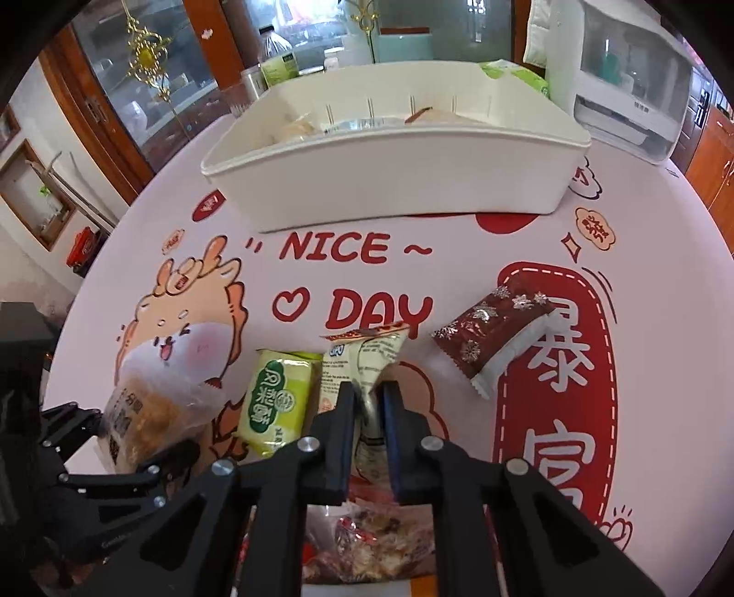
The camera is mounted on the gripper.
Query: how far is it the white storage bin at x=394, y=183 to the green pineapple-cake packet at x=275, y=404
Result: 6.7 in
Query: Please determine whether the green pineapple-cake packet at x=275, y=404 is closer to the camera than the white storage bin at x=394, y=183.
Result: Yes
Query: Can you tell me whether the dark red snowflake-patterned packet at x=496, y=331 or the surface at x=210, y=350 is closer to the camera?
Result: The dark red snowflake-patterned packet at x=496, y=331
